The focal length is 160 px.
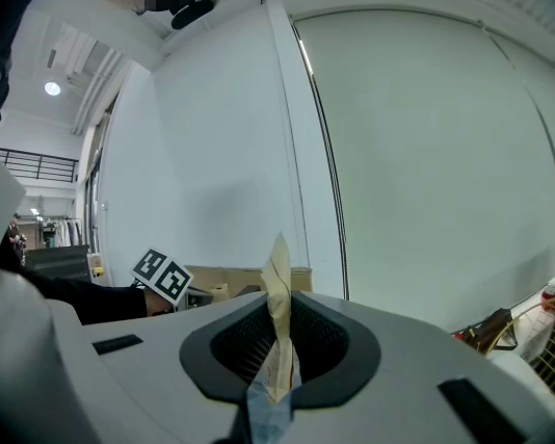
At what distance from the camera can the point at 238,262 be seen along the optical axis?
22.71 inches

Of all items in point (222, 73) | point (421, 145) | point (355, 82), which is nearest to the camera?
point (421, 145)

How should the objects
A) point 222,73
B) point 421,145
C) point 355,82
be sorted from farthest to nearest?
point 222,73 → point 355,82 → point 421,145

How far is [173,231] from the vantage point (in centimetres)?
71.8

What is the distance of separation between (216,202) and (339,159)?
516 millimetres

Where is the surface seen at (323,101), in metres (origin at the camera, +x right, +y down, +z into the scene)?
(0.199, -0.535, 0.566)

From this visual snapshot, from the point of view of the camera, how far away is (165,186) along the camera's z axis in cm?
73.9

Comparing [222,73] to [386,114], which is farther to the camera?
[222,73]

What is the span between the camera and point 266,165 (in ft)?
1.732

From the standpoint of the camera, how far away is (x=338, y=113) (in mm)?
548

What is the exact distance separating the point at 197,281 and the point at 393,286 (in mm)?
797

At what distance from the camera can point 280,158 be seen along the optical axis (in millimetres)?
509

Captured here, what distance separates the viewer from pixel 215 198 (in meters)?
0.611

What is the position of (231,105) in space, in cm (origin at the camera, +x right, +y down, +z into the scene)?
(-21.4, -51.1, 58.3)

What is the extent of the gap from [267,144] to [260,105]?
0.610 feet

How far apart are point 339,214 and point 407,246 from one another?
12.52 inches

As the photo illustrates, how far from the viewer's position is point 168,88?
0.787m

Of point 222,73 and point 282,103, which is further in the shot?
point 222,73

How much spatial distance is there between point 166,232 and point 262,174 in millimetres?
606

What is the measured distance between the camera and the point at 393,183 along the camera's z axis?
0.489 m

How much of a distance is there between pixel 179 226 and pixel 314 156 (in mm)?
674

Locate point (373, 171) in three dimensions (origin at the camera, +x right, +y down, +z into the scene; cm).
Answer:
(36.3, -19.1, 51.3)

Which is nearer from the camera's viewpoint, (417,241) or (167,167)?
(417,241)
